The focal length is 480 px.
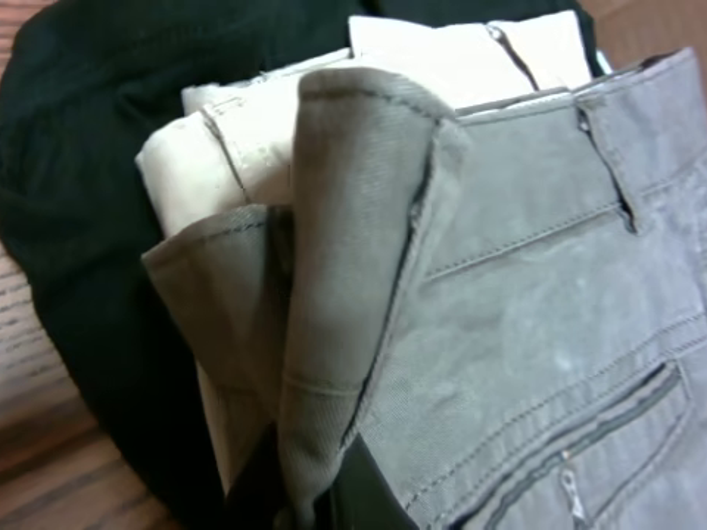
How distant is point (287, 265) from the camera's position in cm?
8.7

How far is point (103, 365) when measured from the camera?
0.12 meters

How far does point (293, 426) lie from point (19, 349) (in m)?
0.09

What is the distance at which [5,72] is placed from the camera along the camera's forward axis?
0.12 m

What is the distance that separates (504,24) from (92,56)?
0.518 ft

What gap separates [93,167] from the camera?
0.13 metres

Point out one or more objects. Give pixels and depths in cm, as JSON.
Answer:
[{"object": "black garment", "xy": [65, 208], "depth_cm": 12.2}]

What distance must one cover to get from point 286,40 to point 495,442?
0.507ft

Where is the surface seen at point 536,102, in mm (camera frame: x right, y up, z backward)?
(69, 62, -187)

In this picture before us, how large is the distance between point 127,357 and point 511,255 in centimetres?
13.4

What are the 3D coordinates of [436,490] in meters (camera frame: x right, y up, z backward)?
(0.026, -0.071, -0.153)

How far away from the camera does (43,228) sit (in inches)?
4.70

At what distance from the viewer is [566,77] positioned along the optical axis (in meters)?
0.21

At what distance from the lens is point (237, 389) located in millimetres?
91

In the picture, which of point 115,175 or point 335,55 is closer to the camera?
point 115,175

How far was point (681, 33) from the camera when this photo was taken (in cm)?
27.9

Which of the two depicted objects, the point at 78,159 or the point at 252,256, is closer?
the point at 252,256

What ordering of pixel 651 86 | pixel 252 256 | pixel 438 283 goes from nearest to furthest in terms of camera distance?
pixel 252 256 → pixel 438 283 → pixel 651 86
